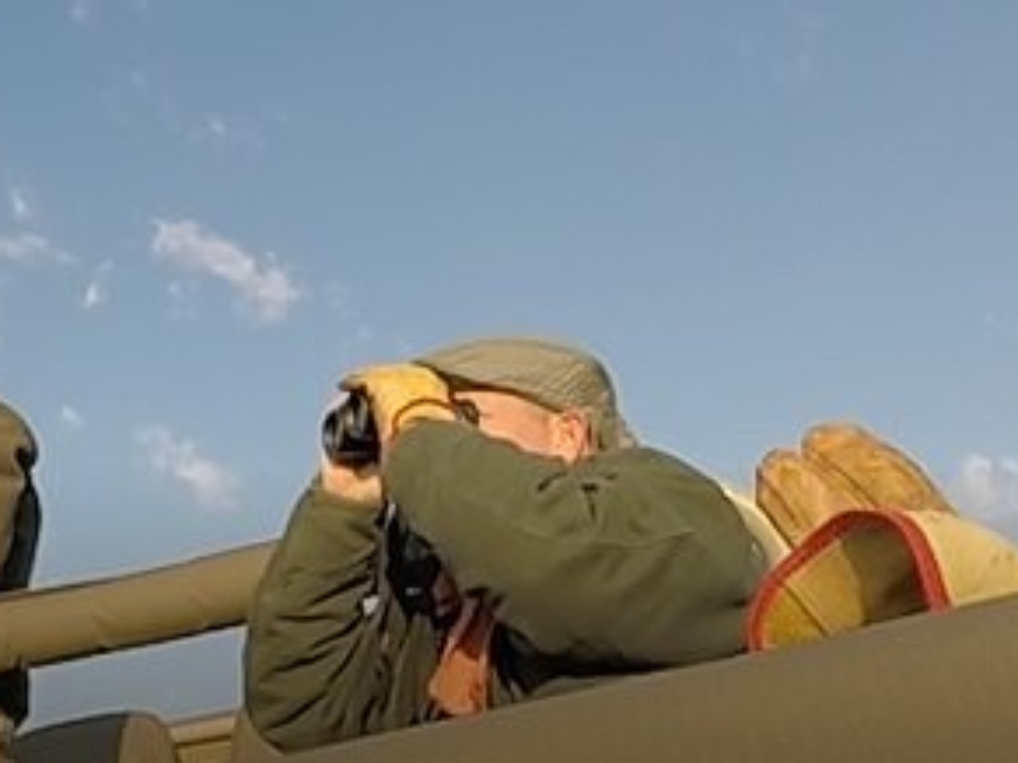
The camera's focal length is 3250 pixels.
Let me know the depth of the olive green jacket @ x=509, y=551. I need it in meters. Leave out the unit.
3.6
